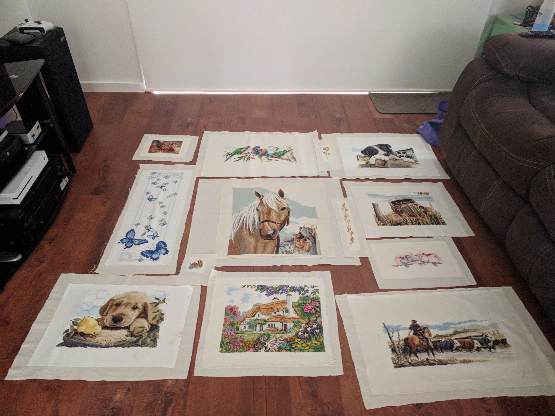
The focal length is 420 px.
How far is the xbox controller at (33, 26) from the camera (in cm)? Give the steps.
Edges: (18, 25), (53, 28)
True size ≈ 17.4 cm
Size in the image = √((53 - 18)² + (28 - 25)²) = 35 px
Distance from the camera = focal length × true size / size in the image = 420 × 17.4 / 35 = 208.8 cm
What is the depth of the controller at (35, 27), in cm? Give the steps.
Edges: (18, 24), (53, 28)
True size ≈ 17.5 cm
Size in the image = √((53 - 18)² + (28 - 24)²) = 35 px
Distance from the camera = focal length × true size / size in the image = 420 × 17.5 / 35 = 210.0 cm
